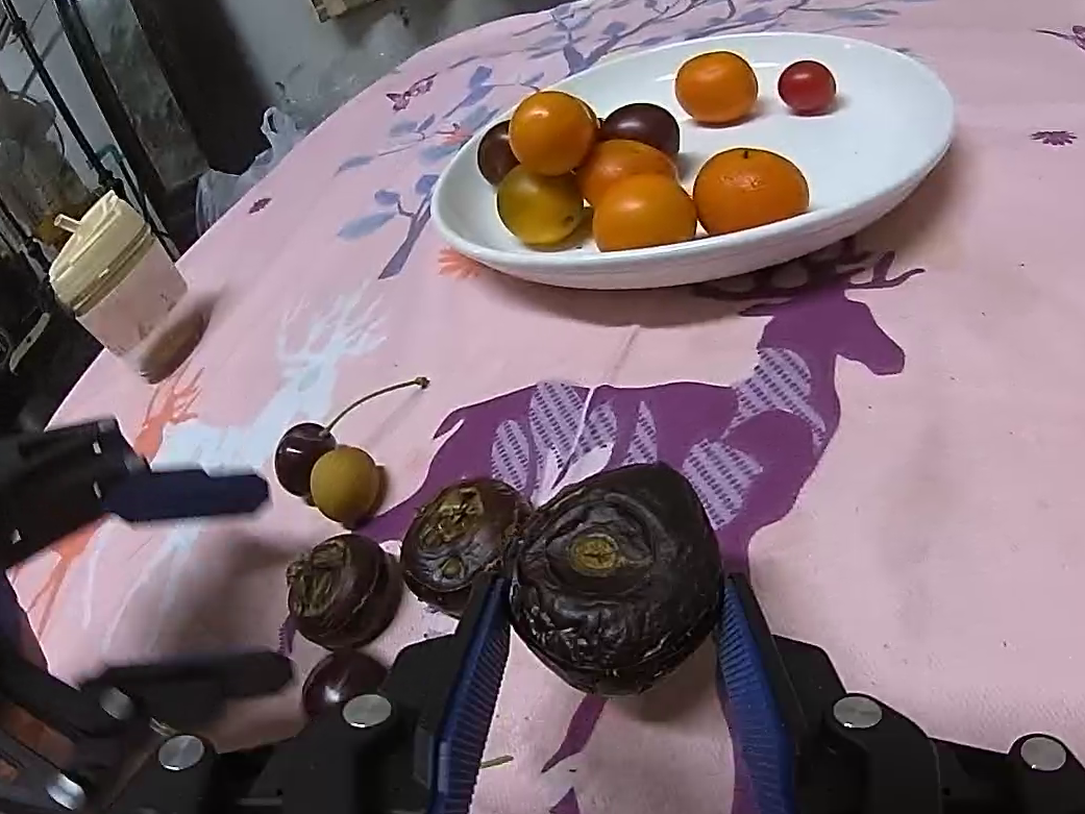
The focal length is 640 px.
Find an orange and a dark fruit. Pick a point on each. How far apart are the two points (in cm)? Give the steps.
Orange: at (746, 187), depth ≈ 21.4 cm
Dark fruit: at (613, 563), depth ≈ 11.6 cm
Offset across the image ≈ 12.0 cm
Depth offset = 21.4 - 11.6 = 9.8 cm
Straight-line distance = √(offset across the image² + depth offset²) = √(12.0² + 9.8²) = 15.5 cm
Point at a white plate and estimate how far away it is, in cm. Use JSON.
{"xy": [862, 153], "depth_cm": 26.4}
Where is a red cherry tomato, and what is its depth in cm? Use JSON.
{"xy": [805, 82], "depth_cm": 29.0}
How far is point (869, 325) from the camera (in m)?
0.198
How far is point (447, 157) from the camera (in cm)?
42.1
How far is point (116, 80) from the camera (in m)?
1.206
